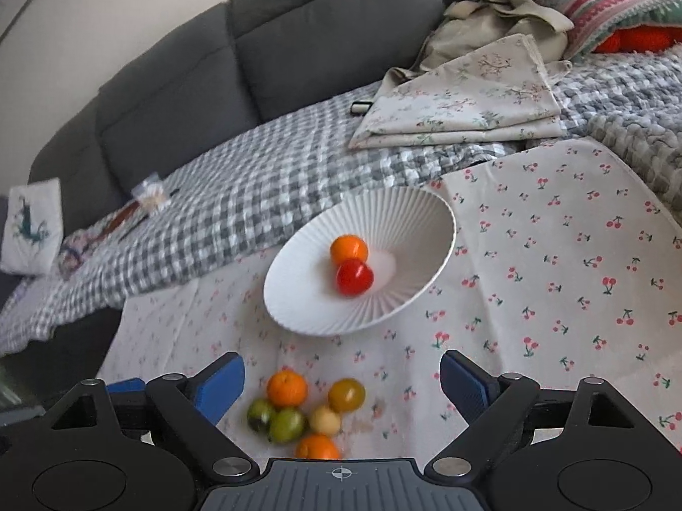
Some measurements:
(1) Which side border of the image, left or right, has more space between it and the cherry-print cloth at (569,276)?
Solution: left
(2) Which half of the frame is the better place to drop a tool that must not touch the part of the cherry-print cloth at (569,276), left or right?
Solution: left
